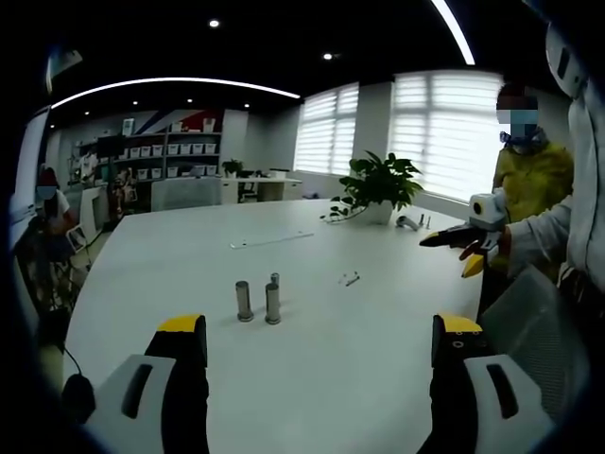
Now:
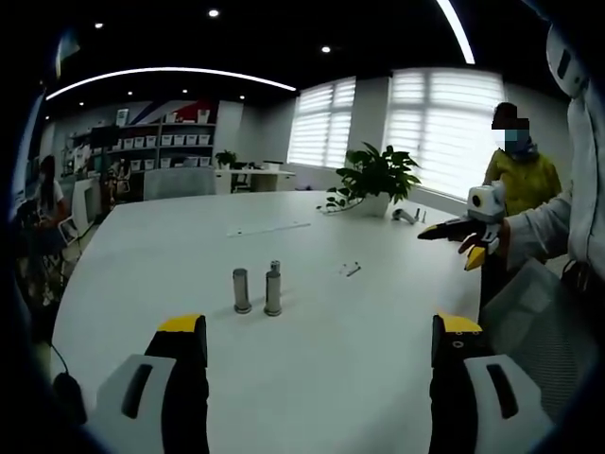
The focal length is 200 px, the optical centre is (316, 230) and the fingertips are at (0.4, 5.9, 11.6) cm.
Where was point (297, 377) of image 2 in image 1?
[293, 380]
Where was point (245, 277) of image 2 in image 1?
[247, 289]
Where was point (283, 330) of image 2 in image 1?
[284, 338]
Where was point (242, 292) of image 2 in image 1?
[244, 302]
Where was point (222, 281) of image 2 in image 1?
[225, 290]
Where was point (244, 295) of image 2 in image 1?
[247, 305]
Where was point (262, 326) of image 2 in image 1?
[264, 334]
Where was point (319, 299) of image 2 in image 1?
[318, 308]
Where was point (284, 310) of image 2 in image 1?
[284, 319]
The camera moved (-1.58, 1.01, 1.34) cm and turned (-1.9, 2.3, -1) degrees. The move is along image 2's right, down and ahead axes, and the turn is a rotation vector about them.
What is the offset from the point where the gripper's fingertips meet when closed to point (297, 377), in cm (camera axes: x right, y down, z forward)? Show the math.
In image 1: (293, 380)
Lens distortion: too large to triangulate
Depth by eye: about 17.0 cm
Right of the camera: about -2.1 cm
Down from the camera: about 15.7 cm
Offset = (right, down, depth) - fingertips = (-2.1, 15.7, 17.0) - (0.4, 5.9, 11.6) = (-2.5, 9.8, 5.4) cm
If I closed now, would that point be between the fingertips? no
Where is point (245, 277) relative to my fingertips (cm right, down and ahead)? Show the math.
In image 1: (247, 289)
Lens distortion: small
Corrected for the turn = (247, 289) rotated by (1.9, -2.3, 1) degrees = (238, 281)
Shift in x = 238 - 245 = -7 px, too small to triangulate
Depth by eye: about 24.1 cm
Right of the camera: about -9.2 cm
Down from the camera: about 6.1 cm
Offset = (right, down, depth) - fingertips = (-9.2, 6.1, 24.1) - (0.4, 5.9, 11.6) = (-9.6, 0.2, 12.5) cm
If I closed now, would that point be between the fingertips? no
